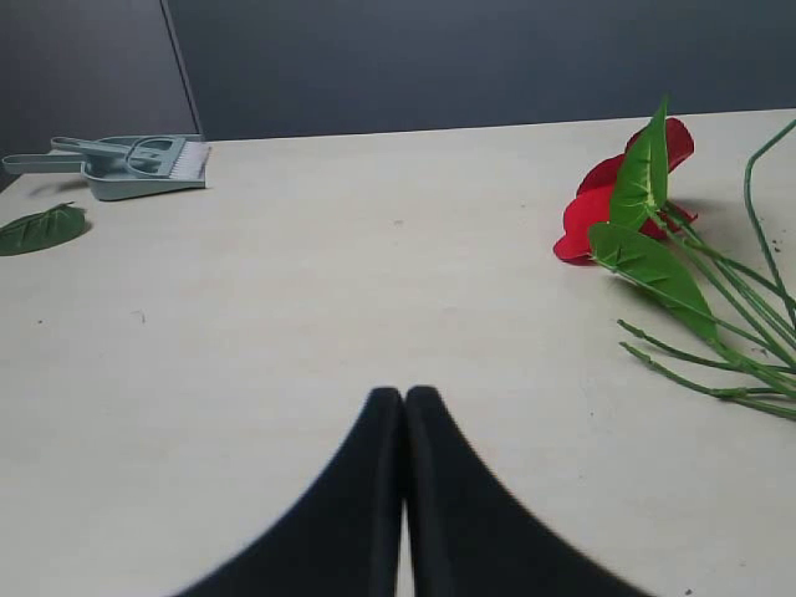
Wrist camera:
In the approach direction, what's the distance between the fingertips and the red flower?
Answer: Around 32.6 cm.
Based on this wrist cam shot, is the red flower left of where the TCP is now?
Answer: Nope.
